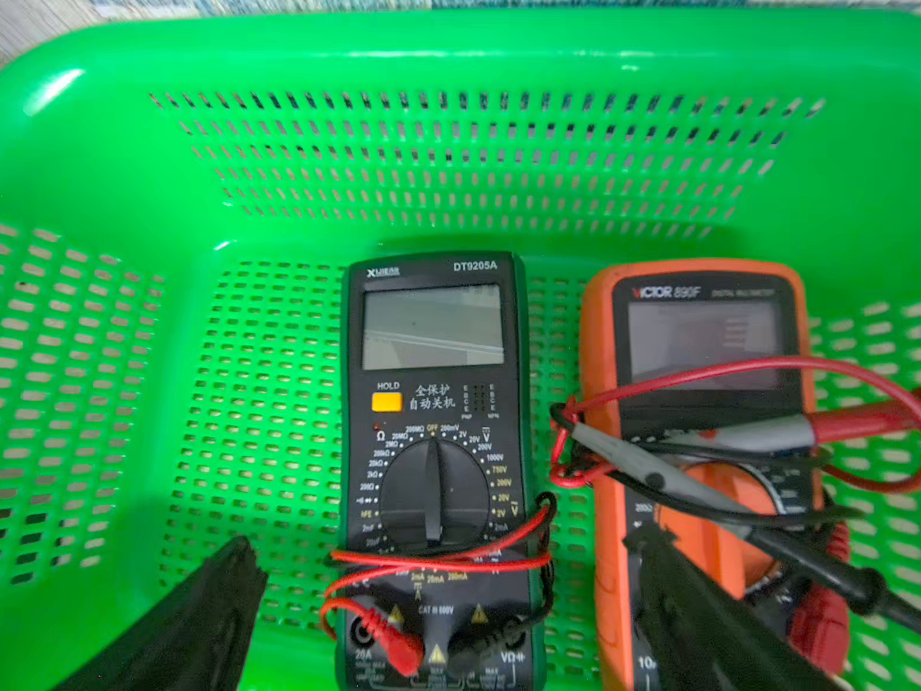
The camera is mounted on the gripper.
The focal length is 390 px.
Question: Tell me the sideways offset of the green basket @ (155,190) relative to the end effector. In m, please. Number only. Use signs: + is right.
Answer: -0.14

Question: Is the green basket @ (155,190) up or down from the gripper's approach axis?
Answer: up

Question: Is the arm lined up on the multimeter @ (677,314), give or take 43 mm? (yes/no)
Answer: no

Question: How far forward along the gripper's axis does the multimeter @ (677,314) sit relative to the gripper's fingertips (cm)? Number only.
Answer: 8

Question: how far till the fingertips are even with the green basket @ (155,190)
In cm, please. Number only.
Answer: 13

